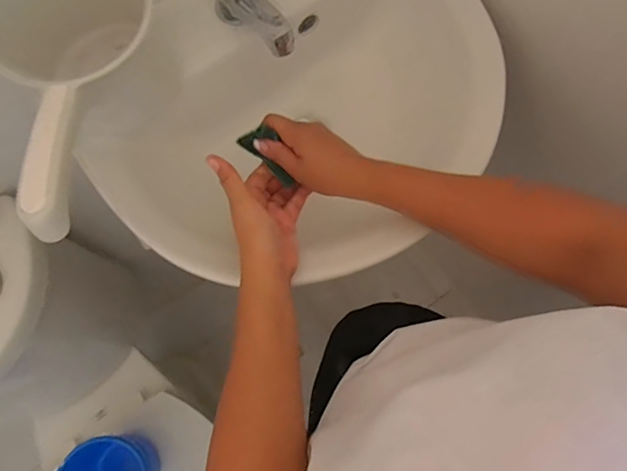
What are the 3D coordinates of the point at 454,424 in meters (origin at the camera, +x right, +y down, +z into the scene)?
(0.069, 0.092, 0.228)

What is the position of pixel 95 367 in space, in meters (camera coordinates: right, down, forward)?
(-0.406, 0.247, 0.905)

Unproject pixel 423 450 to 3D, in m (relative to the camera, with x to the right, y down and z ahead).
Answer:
(0.053, 0.102, 0.223)

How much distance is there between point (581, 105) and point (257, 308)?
0.411 metres

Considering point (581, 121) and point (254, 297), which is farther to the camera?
point (581, 121)

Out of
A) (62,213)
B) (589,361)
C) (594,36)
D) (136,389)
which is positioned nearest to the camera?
(589,361)

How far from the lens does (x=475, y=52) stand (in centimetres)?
52.5

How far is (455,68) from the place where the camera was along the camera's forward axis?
537mm

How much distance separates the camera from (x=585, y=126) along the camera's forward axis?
512 millimetres

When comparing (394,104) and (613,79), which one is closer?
(613,79)

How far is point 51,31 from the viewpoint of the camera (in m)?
0.441

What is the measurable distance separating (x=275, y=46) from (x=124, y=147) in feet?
0.598

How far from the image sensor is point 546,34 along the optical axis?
508 millimetres

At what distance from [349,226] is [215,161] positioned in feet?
0.470

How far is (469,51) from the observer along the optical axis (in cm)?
53.1

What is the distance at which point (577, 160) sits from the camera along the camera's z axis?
1.741 feet

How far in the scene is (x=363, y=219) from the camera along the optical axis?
1.540 feet

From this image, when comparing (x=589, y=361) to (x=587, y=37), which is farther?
(x=587, y=37)

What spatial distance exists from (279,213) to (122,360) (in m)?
0.617

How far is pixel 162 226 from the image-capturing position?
0.493 m

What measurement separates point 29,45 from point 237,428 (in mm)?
376

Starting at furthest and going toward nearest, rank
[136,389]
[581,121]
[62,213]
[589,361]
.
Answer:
[136,389]
[581,121]
[62,213]
[589,361]

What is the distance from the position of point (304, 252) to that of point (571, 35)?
0.358m
